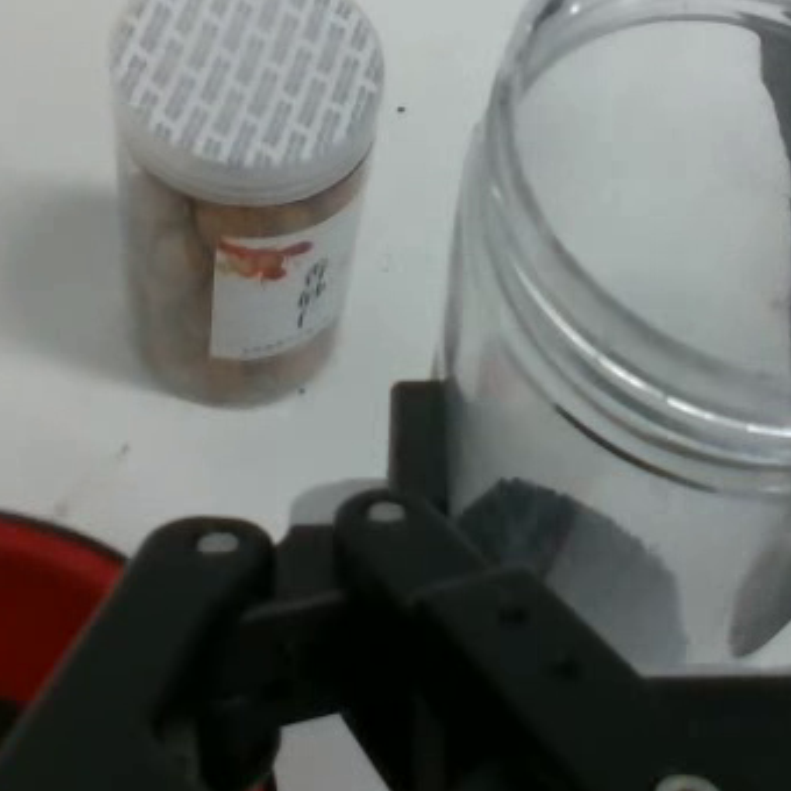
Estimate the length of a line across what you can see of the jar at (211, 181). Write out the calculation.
Actual span ≈ 5.9 cm
Edges: (119, 181), (364, 181)
Apparent span = 364 - 119 = 245 px
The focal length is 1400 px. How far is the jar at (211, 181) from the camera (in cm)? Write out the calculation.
Distance = focal length * actual span / apparent span = 1400 * 5.9 / 245 = 33.7 cm
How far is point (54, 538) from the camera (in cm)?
32.2
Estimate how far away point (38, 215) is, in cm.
43.9
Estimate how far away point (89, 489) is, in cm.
39.4
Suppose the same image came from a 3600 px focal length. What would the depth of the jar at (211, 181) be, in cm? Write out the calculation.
Distance = focal length * actual span / apparent span = 3600 * 5.9 / 245 = 86.7 cm
